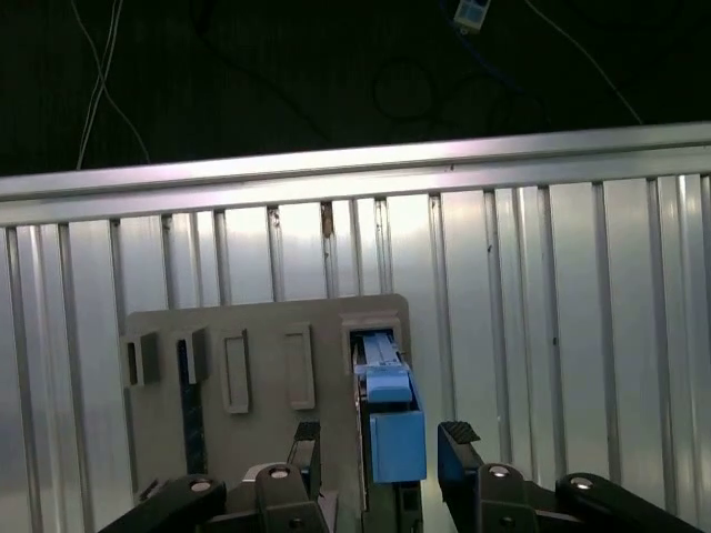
Which of the plate near (268, 334) and the disk near (394, 434) is at the greater distance from the camera? Answer in JSON.
Answer:
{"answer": "plate"}
Which of point (389, 23) and point (307, 179) is at the greater distance from the camera? Answer in JSON.
Answer:
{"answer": "point (389, 23)"}
Which of point (627, 514) and point (192, 60) is at the greater distance from the camera? Answer in JSON.
Answer:
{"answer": "point (192, 60)"}
Taking 0.5m as the threshold, is point (389, 68) beyond it from the camera? Answer in JSON.
Answer:
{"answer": true}
